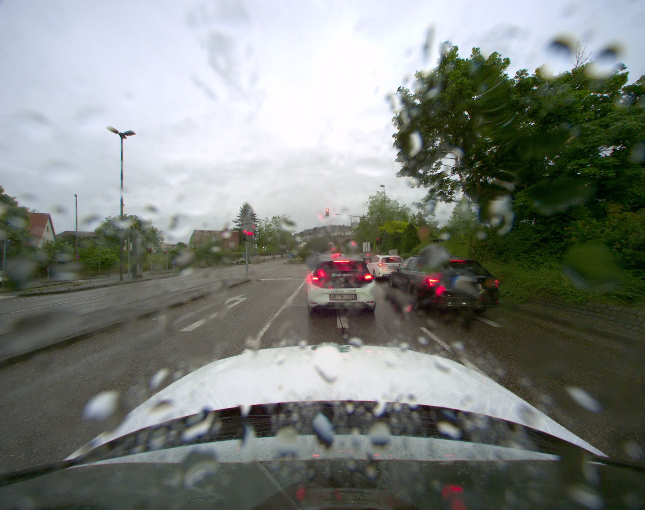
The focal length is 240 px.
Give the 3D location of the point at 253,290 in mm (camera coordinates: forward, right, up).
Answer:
(10638, -3257, -1602)

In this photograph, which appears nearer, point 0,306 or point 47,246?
point 0,306

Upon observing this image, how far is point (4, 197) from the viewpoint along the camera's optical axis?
2720 centimetres

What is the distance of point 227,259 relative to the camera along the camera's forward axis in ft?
142

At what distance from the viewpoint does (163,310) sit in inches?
261

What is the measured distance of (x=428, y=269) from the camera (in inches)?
229

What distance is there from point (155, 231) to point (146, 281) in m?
66.0

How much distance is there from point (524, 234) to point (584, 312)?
430cm

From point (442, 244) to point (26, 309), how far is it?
24.1m

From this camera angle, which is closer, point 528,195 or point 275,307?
point 275,307

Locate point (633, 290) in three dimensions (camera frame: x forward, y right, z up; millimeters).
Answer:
(5580, 7088, -854)

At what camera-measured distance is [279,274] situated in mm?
18161

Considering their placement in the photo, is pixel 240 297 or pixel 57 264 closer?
pixel 240 297

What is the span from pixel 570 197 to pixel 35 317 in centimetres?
1622

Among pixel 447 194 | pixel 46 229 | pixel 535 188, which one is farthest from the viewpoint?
pixel 46 229

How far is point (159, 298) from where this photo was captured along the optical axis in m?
7.98

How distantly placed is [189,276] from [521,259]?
21.5 m

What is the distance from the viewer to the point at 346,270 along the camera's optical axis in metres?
5.89

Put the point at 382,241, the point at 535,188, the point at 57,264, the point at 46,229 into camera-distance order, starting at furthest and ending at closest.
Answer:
the point at 46,229
the point at 57,264
the point at 382,241
the point at 535,188

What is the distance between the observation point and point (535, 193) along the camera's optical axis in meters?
8.33

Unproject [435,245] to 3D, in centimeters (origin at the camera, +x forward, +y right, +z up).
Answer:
(2120, 952, 70)

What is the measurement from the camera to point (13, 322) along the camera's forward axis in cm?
603

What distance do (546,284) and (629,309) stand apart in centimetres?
190
